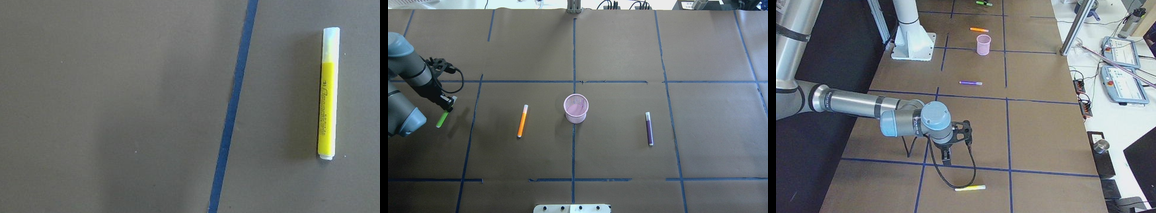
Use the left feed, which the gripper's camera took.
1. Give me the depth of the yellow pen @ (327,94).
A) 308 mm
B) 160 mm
A) 308 mm
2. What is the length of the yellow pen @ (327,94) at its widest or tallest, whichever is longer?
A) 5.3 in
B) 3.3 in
A) 5.3 in
